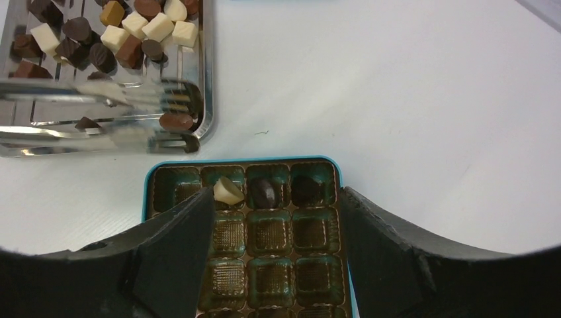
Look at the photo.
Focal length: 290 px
A person stands in front of the camera, facing it. Which of their hands, right or left, is nearer to the brown cube @ (129, 55)?
[1] left [2] right
Answer: [2] right
Would the brown cube @ (129, 55) survive a crop that discards everything to the right of the gripper?
[1] yes [2] no
Answer: [1] yes
Would the white cube @ (186, 31) be on the right or left hand side of a person looking over the camera's shoulder?
[1] right [2] left
Answer: [2] left
